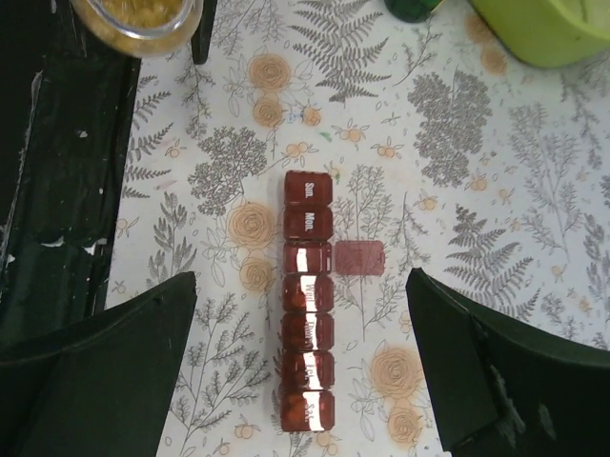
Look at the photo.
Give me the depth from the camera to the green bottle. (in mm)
Looking through the camera, the green bottle is about 375 mm away.
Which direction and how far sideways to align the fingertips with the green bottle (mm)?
The side offset from the fingertips to the green bottle works out to 108 mm right.
